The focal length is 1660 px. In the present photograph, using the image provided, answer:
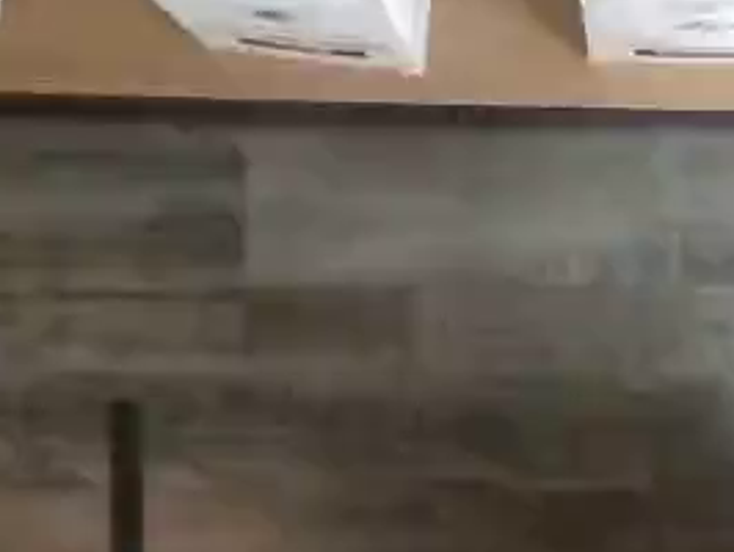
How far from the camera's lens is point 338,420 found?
1015 mm

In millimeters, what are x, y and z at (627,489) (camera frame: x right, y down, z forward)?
(155, 128, 983)

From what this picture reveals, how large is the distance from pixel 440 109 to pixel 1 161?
0.27 meters

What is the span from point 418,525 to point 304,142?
0.796 feet

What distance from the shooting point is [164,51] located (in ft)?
3.21

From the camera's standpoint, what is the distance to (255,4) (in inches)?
32.88

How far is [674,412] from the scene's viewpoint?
0.98 meters

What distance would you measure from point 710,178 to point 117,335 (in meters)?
0.37

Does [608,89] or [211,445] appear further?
[211,445]

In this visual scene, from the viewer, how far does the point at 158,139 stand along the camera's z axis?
1.05 metres

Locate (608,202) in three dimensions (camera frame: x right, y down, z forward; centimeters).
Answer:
(14.5, -4.5, 99.9)

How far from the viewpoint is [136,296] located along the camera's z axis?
104.1 cm

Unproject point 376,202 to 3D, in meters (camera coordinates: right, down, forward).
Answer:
(0.006, -0.044, 1.022)

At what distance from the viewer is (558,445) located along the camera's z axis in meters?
0.99

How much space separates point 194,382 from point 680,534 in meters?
0.31

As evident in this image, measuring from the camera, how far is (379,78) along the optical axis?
95.4 centimetres

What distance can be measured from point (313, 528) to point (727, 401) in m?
0.26

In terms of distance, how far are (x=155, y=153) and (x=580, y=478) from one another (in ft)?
1.07

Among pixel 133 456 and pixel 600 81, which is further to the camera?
pixel 133 456

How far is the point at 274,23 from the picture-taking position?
874mm

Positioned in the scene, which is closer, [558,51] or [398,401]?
[558,51]
